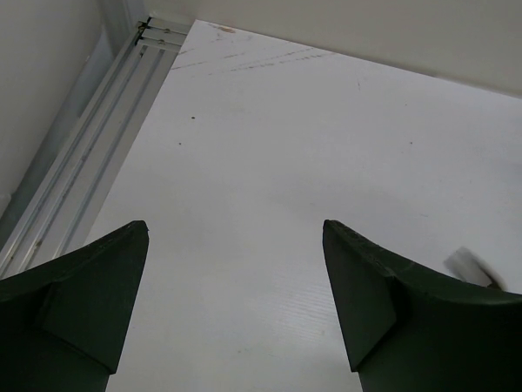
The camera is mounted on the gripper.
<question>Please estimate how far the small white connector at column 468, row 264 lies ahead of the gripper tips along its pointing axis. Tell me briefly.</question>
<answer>0.107 meters more.</answer>
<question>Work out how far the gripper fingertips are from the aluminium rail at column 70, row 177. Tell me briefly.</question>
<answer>0.368 meters.</answer>
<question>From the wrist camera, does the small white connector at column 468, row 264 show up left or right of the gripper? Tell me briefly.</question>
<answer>Right!</answer>
